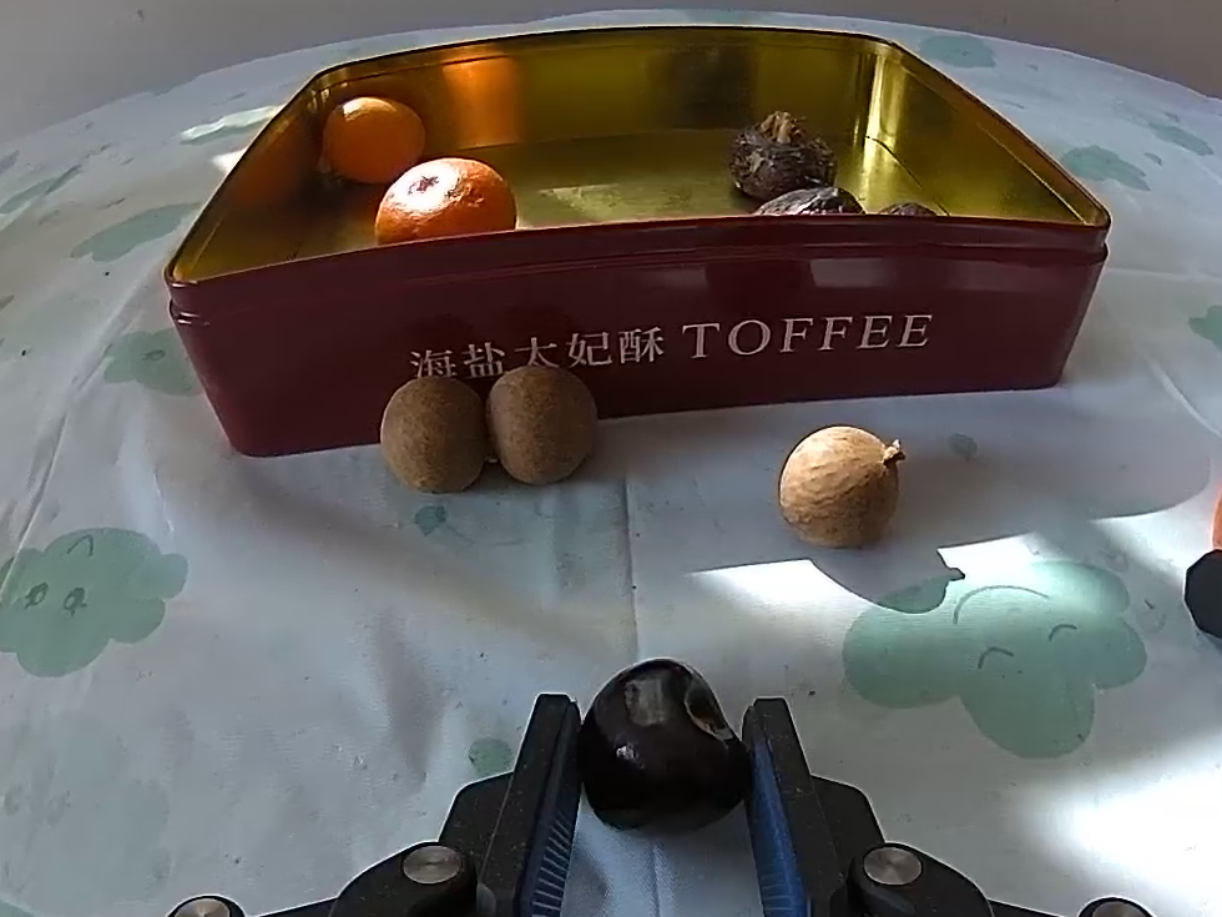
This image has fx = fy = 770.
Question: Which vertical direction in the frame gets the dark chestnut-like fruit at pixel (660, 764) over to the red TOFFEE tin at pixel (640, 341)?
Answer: up

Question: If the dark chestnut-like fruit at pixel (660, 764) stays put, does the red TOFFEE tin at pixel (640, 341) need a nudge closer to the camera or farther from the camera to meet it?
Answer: closer

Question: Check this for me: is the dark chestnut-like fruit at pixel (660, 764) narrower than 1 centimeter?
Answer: no

